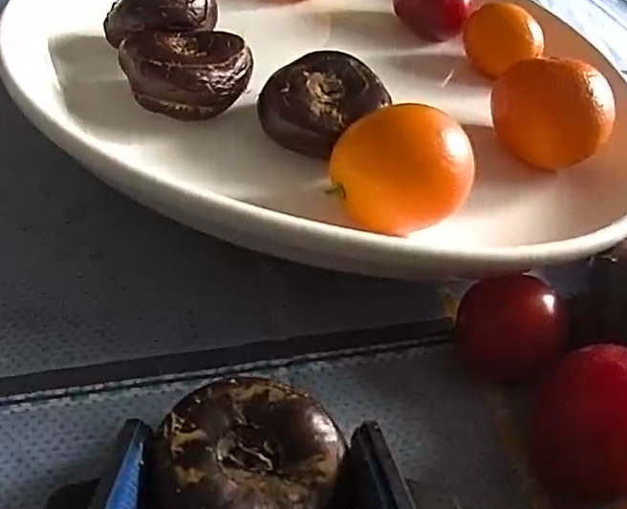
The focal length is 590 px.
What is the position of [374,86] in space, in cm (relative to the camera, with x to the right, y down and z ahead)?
(2.0, -5.5, 18.6)

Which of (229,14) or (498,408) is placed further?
(229,14)

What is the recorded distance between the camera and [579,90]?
0.18m

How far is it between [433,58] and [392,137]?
130 millimetres

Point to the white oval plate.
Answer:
[108, 144]

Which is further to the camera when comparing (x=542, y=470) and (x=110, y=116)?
(x=110, y=116)

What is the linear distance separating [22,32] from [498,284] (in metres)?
0.17

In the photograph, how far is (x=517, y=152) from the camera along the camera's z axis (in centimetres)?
20.5

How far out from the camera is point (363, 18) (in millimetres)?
278

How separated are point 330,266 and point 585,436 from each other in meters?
0.07

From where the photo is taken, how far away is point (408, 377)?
0.487 feet

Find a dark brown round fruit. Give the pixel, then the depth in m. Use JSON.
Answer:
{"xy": [248, 478], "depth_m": 0.101}

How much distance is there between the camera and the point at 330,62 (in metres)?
0.19

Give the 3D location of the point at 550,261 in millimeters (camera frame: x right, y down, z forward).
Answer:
(57, 1, 135)

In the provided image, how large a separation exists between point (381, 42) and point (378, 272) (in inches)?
6.45

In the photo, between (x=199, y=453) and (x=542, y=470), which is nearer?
(x=199, y=453)

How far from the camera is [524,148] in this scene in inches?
7.89

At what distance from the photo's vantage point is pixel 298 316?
156 millimetres

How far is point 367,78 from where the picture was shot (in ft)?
0.61
